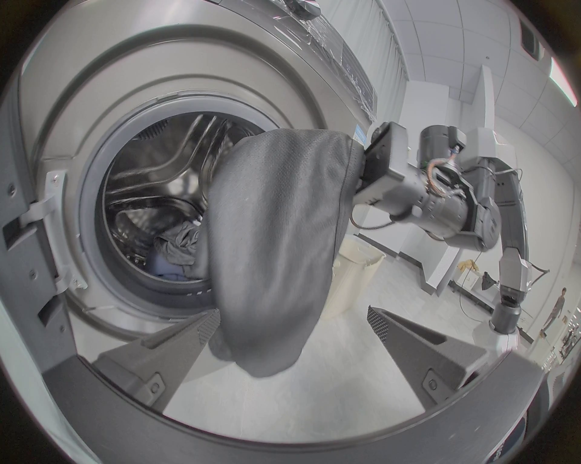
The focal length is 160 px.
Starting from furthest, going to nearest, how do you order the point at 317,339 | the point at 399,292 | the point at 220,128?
1. the point at 399,292
2. the point at 317,339
3. the point at 220,128

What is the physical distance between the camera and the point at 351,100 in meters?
0.22

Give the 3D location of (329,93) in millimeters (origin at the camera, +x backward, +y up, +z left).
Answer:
(-190, 214, -62)

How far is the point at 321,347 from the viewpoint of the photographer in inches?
21.35

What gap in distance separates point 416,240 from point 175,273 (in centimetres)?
274.4

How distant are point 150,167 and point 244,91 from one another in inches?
12.25

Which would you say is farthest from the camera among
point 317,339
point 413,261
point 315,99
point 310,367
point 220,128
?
point 413,261

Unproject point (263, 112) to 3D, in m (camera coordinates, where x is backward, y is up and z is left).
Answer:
(-0.155, 0.139, 0.030)

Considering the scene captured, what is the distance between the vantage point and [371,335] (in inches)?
25.55

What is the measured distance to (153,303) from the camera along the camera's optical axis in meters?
0.17

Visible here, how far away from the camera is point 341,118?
0.23 meters

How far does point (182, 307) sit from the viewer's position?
0.21 metres

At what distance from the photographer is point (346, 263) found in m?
0.58

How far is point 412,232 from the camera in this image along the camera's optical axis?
1980 mm

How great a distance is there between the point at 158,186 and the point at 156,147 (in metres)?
0.10

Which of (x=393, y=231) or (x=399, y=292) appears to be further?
(x=393, y=231)

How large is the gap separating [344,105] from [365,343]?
0.88 meters

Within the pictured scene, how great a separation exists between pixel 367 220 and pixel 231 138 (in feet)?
7.61

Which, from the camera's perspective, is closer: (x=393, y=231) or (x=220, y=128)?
(x=220, y=128)

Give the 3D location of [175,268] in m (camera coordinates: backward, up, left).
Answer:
(-0.280, -0.077, 0.238)

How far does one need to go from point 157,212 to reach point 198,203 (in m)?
0.12

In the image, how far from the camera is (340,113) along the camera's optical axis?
0.23 meters

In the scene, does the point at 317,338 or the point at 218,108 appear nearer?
the point at 218,108
